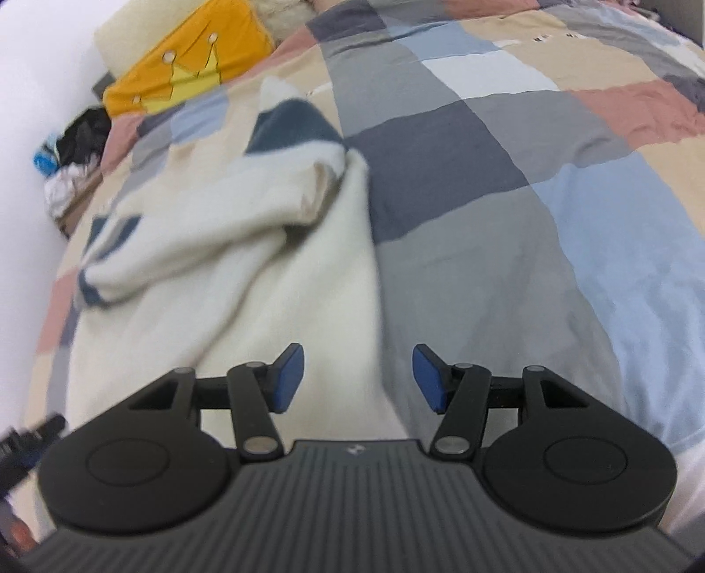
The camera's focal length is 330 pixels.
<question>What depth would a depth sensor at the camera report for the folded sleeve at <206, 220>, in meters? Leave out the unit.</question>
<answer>0.260</answer>
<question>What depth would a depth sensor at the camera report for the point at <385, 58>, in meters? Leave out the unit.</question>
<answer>0.532</answer>
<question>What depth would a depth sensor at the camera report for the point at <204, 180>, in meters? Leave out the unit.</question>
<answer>0.427</answer>
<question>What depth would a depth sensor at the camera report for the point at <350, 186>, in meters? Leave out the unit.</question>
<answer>0.276</answer>
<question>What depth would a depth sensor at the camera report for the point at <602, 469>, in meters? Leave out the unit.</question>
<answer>0.040</answer>
